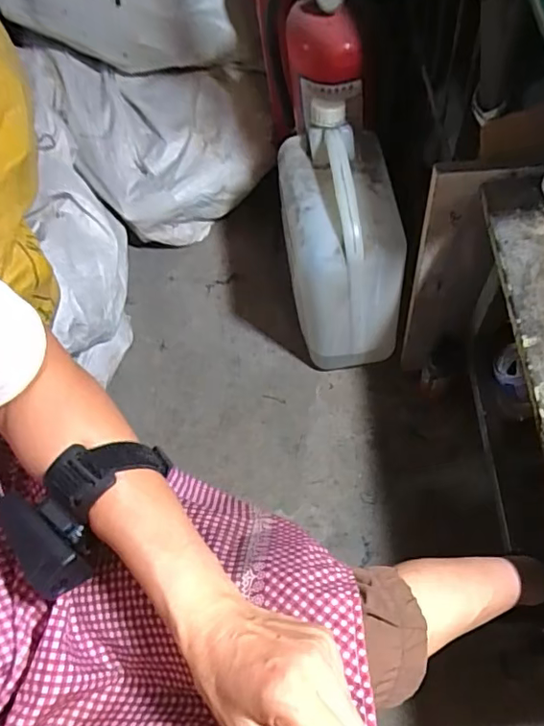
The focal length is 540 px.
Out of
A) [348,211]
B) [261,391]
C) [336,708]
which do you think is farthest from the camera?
[261,391]

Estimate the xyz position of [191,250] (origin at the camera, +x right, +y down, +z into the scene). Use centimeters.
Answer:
(-14.5, -20.2, 110.7)

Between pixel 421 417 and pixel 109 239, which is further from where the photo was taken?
pixel 109 239

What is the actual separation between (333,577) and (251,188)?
848 millimetres

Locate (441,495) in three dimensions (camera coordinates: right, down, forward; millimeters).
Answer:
(278, 217, 828)

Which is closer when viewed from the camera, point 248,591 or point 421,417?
point 248,591

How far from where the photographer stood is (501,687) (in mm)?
649

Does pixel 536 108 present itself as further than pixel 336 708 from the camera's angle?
Yes

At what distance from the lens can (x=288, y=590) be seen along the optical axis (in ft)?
1.08

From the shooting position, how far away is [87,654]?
365 mm

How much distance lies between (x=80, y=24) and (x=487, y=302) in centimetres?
78.1

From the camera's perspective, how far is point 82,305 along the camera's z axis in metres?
0.86

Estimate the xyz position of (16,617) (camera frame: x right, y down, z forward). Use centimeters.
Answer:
(-17.0, 17.2, 36.3)

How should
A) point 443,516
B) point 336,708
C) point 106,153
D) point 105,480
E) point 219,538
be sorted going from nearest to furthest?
1. point 336,708
2. point 105,480
3. point 219,538
4. point 443,516
5. point 106,153

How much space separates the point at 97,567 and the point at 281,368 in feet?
2.05

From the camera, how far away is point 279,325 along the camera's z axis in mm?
1069

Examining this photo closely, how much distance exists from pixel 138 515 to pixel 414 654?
196 mm

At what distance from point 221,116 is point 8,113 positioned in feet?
1.46

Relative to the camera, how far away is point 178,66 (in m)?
1.01

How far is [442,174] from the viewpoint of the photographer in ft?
1.96

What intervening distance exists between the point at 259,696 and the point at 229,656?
31 millimetres

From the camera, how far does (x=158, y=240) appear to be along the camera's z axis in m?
1.08

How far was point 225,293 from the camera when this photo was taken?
1.06 meters
